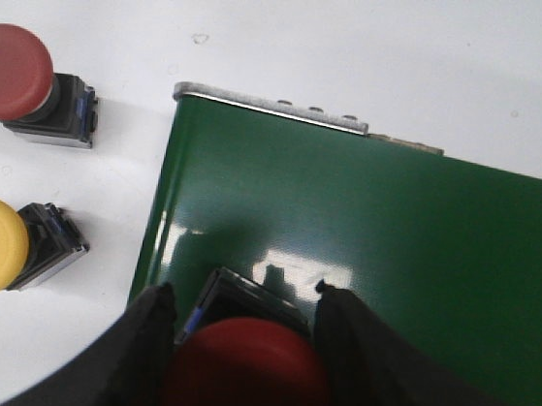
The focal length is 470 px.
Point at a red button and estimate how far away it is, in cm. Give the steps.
Pixel: (3, 68)
Edge pixels: (2, 24), (2, 119)
Size in the image = 119 - 24 = 95 px
Physical size ~ 3.7 cm
Depth = focal length * physical size / size in the image = 470 * 3.7 / 95 = 18.3 cm
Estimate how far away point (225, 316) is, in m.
0.16
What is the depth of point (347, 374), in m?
0.10
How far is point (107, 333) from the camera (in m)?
0.10
